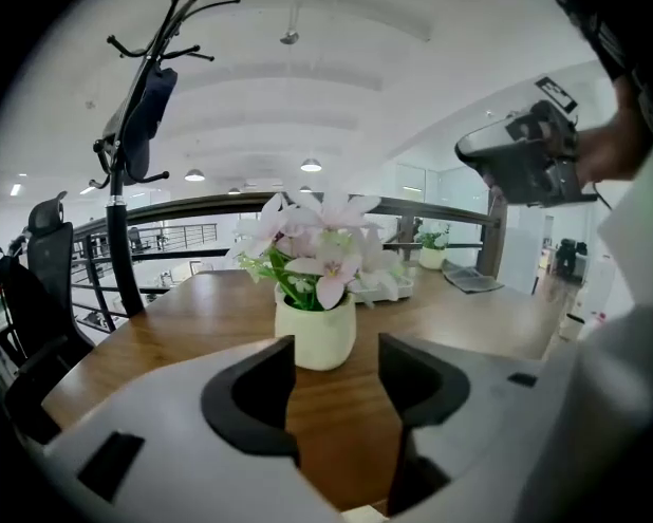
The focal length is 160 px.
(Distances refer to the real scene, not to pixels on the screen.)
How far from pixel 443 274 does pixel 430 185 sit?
4095 mm

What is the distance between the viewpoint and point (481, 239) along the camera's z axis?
3.118 ft

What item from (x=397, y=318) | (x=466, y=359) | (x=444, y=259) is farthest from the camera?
(x=444, y=259)

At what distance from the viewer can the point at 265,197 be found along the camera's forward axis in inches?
23.13

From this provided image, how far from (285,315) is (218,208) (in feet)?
2.063

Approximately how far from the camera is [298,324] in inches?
6.45

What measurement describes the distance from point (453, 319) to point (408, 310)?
0.308 feet

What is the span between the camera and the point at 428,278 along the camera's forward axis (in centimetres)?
46.1

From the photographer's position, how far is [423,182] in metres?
3.341

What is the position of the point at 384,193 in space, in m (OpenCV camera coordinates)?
(1.194, -1.414, 3.051)

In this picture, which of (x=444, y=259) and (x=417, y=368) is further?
(x=444, y=259)

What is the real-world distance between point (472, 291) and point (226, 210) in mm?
896

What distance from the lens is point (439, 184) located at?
10.925 ft

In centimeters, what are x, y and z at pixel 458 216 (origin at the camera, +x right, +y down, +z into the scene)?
(81.4, -28.1, 79.5)

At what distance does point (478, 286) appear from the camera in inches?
13.76

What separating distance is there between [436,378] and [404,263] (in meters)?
0.657

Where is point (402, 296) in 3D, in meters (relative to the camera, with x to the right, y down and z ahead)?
(0.172, 0.080, 0.338)

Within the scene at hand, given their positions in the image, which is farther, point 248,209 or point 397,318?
point 248,209

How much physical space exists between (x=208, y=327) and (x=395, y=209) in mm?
814

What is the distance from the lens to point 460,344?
0.618 feet

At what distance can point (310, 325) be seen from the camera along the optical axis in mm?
162

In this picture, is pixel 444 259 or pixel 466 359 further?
pixel 444 259

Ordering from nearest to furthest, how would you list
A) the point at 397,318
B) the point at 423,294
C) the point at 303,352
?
the point at 303,352
the point at 397,318
the point at 423,294
